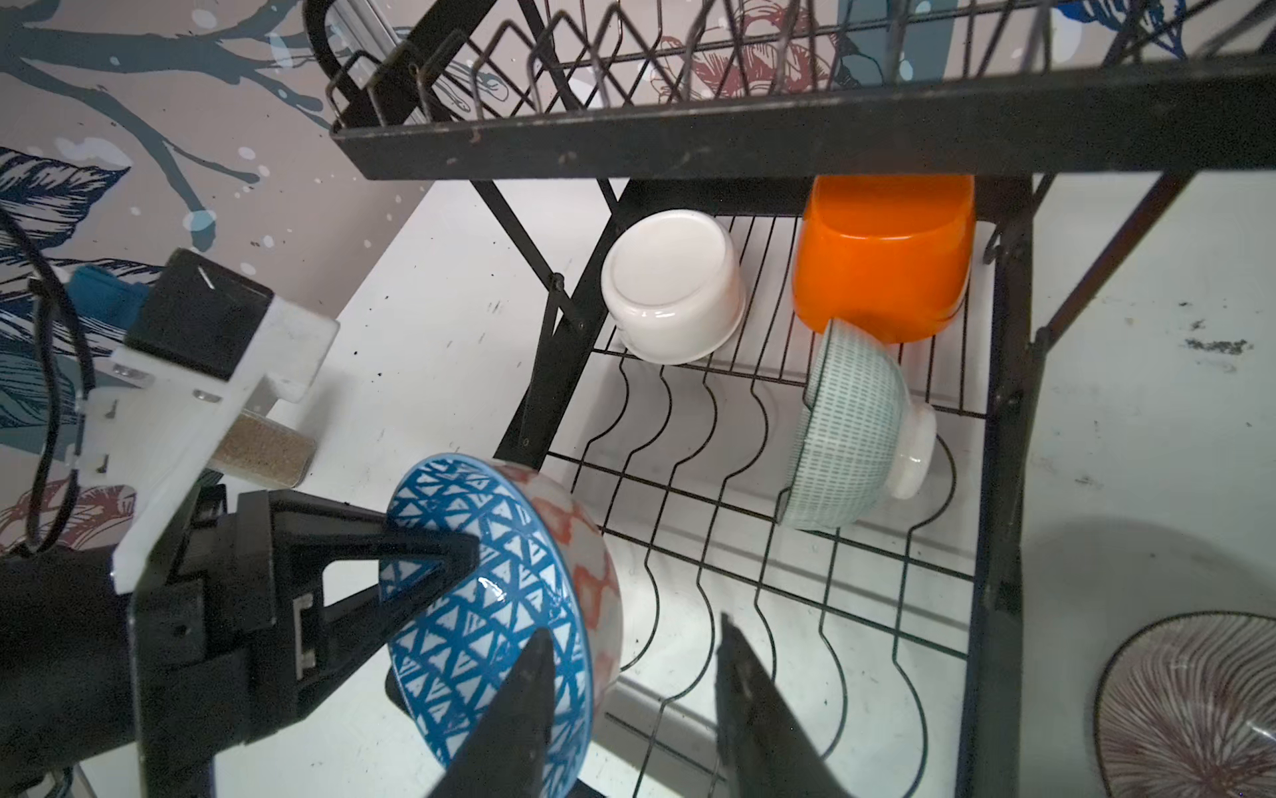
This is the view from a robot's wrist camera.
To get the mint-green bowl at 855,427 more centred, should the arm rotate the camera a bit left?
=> No.
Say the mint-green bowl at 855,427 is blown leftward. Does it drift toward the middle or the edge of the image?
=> The middle.
